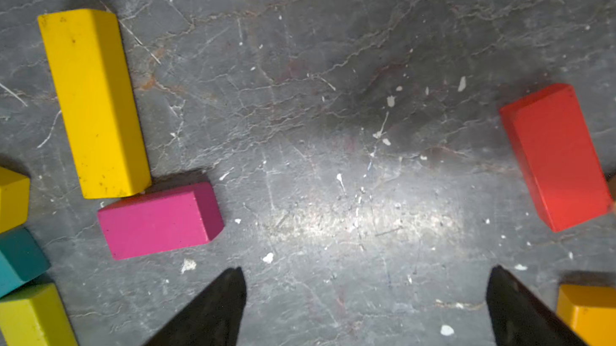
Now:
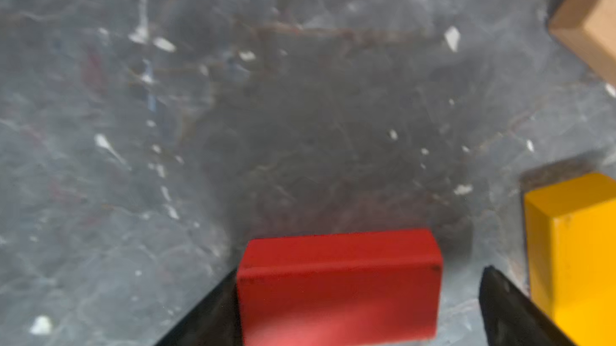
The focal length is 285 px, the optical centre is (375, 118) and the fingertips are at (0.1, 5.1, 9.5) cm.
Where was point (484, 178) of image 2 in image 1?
[535, 265]
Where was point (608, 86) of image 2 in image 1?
out of view
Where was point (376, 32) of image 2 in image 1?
[494, 165]
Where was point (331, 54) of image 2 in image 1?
[466, 169]
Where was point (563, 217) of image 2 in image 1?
[582, 307]
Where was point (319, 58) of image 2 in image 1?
[460, 169]
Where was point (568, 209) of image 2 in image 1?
[587, 304]
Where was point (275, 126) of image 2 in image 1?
[424, 196]
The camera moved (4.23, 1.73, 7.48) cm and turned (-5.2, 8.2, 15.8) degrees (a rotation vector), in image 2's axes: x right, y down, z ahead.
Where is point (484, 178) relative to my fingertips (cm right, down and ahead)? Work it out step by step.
Match in image 1: (535, 265)
Lens distortion: small, but non-square pixels can throw off triangulation
Estimated depth ~ 9.9 cm
Right of the camera ~ 3.8 cm
Down from the camera ~ 1.9 cm
Offset = (right, down, depth) - fingertips = (3.8, 1.9, 9.9) - (0.1, 5.1, 9.5) = (3.7, -3.2, 0.4) cm
Between the fingers? no
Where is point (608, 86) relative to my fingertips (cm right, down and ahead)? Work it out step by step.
Match in image 1: out of view, so can't triangulate
Estimated depth ~ 9.6 cm
Right of the camera = (x - centre x) * depth / focal length = (608 - 375) * 9.6 / 285 = 7.8 cm
Down from the camera = (y - centre y) * depth / focal length = (86 - 118) * 9.6 / 285 = -1.1 cm
Offset = (right, down, depth) - fingertips = (7.8, -1.1, 9.6) - (0.1, 5.1, 9.5) = (7.7, -6.2, 0.1) cm
Between the fingers? no
